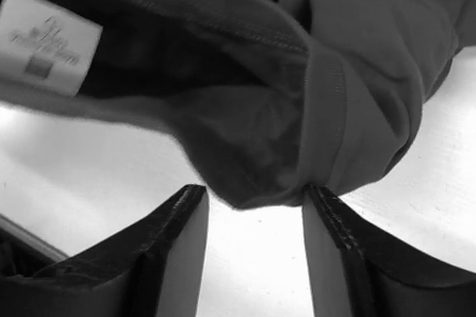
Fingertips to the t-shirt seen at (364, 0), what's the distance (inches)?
about 4.1 inches
